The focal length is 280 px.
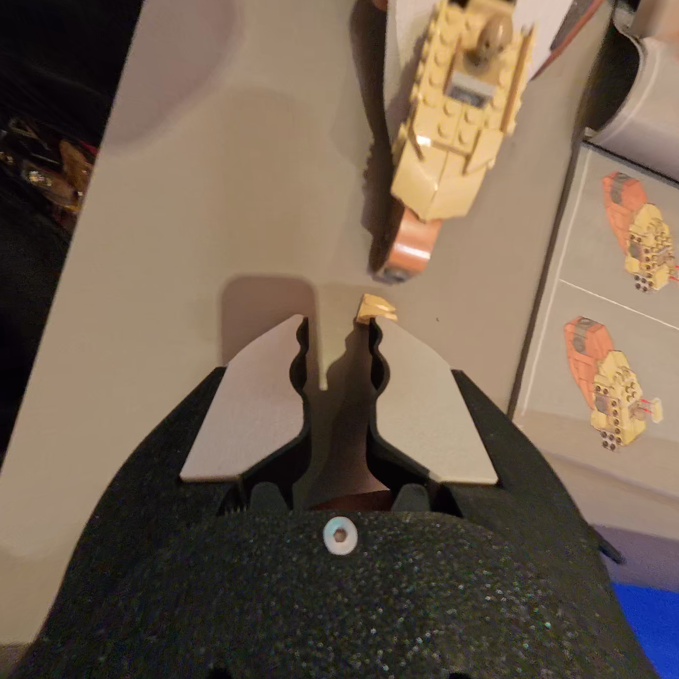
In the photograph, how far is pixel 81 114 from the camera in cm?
15.7

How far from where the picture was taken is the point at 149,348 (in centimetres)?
13.9

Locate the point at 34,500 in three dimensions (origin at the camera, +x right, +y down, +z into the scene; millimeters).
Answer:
(-136, 72, 127)

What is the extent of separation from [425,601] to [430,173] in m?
0.12

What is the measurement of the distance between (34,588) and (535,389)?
10.07 inches

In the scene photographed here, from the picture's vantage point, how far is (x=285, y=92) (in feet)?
0.53

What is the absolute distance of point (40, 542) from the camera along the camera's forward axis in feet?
0.41

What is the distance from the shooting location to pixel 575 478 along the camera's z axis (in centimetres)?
15.7

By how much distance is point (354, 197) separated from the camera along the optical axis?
160 millimetres

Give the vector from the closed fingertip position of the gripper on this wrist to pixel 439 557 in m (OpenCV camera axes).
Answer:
(0.017, 0.046, -0.097)

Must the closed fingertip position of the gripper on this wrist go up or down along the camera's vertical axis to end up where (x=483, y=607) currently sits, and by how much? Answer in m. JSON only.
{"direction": "down", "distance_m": 0.049}

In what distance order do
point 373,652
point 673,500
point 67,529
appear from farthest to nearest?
1. point 673,500
2. point 67,529
3. point 373,652

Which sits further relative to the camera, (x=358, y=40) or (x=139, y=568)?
(x=358, y=40)

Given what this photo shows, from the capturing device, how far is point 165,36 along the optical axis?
0.508 ft

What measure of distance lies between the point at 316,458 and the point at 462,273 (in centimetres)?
12.8

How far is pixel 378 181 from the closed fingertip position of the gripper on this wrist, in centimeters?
8.5

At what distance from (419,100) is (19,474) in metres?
0.23

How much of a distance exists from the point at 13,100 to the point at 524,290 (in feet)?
0.91

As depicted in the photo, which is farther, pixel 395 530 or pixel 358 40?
pixel 358 40

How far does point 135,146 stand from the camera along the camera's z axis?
14.8cm

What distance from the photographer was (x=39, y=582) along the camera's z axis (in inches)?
4.89

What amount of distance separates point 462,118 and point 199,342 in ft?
0.48

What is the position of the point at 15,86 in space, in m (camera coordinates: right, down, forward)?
(-0.151, -0.118, 0.133)

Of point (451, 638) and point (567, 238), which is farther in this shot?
point (567, 238)

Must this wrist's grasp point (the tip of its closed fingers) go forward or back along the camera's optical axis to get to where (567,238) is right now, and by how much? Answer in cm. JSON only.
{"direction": "forward", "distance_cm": 2.5}

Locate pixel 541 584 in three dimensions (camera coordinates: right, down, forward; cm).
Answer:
(3.2, 3.8, 4.5)

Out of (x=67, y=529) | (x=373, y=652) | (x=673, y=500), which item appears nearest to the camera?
(x=373, y=652)
